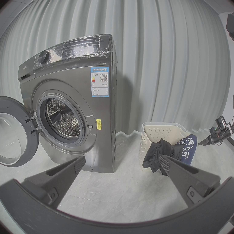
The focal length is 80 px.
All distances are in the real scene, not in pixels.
est. distance pixel (134, 140) to pixel (176, 83): 865 millimetres
pixel (79, 106) camera range: 324 millimetres
dist pixel (155, 134) to pixel (79, 106): 650 millimetres
depth to pixel (155, 134): 664 millimetres
